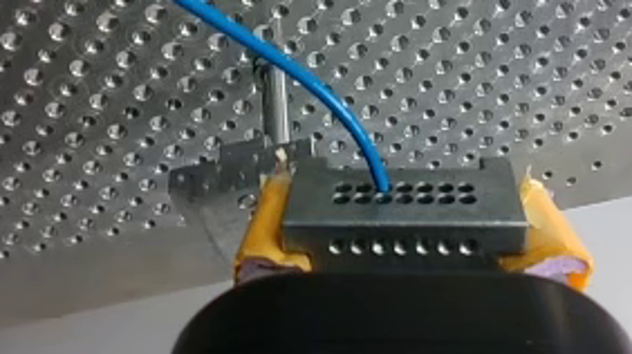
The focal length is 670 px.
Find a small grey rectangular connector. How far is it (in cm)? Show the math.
Pixel: (447, 222)
Edge pixels: (285, 215), (523, 215)
Size in the image = 523 - 285 = 238 px
Physical size ≈ 4.3 cm
Distance = focal length · physical size / size in the image = 670 · 4.3 / 238 = 12.1 cm
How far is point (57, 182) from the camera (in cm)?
34.1
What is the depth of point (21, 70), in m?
0.294
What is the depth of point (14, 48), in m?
0.286
